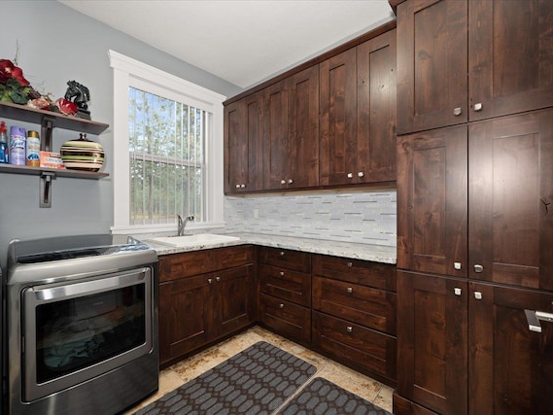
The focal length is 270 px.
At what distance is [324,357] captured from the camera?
229 cm

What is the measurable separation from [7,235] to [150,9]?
2013 mm

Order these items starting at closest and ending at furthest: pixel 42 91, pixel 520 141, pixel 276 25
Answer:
pixel 520 141, pixel 42 91, pixel 276 25

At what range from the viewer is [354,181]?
2.24 m

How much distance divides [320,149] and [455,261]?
1.39 m

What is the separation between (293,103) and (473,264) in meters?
1.98

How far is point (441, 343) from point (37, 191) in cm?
286

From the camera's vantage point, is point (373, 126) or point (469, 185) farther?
point (373, 126)

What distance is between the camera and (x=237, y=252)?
2588 millimetres

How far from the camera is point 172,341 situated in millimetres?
2087

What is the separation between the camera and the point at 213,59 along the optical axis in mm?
2882

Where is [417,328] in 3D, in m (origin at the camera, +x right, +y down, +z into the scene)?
(0.83, 0.72, 1.62)

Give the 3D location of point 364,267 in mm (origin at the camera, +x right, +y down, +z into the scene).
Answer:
(642, 441, 1985)

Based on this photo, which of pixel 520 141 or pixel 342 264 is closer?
pixel 520 141

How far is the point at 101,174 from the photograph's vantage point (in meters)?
2.04

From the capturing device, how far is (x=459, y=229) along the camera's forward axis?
1.48m

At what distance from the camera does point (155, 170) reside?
273 cm

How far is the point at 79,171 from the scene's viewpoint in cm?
192

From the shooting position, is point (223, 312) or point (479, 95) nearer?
point (479, 95)

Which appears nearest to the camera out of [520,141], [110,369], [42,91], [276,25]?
[520,141]

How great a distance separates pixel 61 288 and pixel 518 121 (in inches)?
95.7

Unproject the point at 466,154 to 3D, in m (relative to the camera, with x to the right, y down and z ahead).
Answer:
(1.00, -0.28, 1.45)

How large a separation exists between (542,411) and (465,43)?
5.98ft
